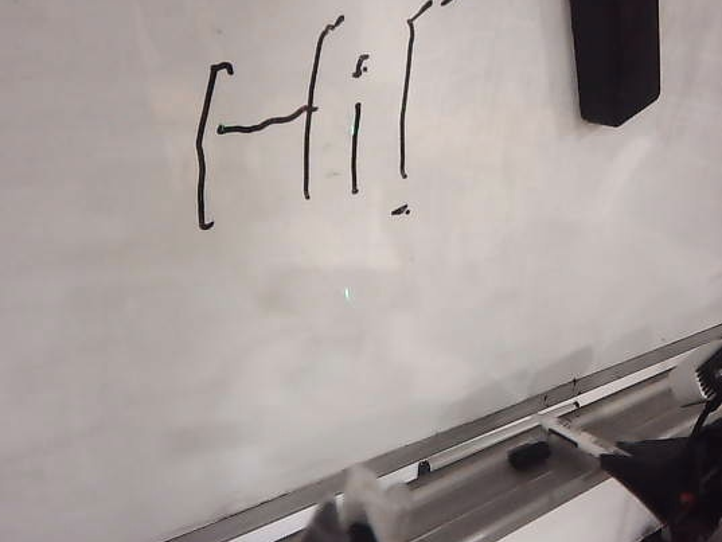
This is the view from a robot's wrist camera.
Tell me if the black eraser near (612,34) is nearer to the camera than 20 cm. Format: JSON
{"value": false}
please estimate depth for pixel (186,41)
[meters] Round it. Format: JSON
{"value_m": 0.26}
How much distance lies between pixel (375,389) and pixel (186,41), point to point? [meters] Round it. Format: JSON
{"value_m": 0.24}
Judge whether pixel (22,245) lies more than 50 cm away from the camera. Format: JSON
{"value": false}
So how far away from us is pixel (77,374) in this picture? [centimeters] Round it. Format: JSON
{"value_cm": 29}
